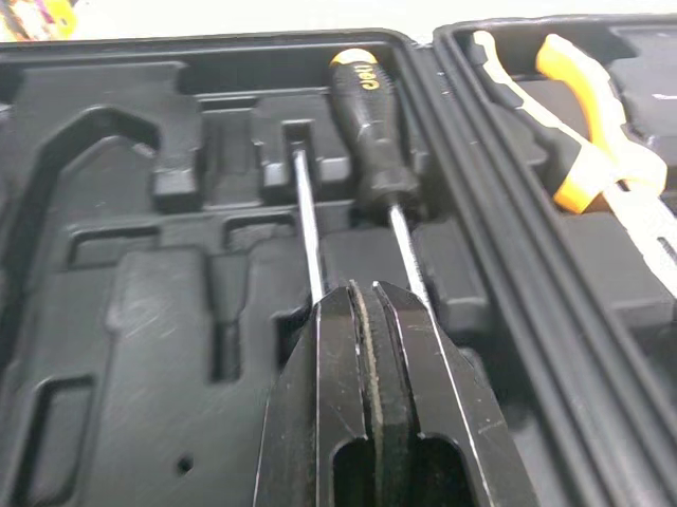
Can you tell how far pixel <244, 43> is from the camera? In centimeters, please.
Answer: 17.8 cm
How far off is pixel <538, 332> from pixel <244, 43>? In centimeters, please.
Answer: 16.1 cm
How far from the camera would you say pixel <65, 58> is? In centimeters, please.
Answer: 17.1 cm
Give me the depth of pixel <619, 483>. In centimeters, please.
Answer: 8.3 cm
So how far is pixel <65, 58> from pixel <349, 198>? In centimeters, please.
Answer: 13.4 cm
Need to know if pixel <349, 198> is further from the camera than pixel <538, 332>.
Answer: yep
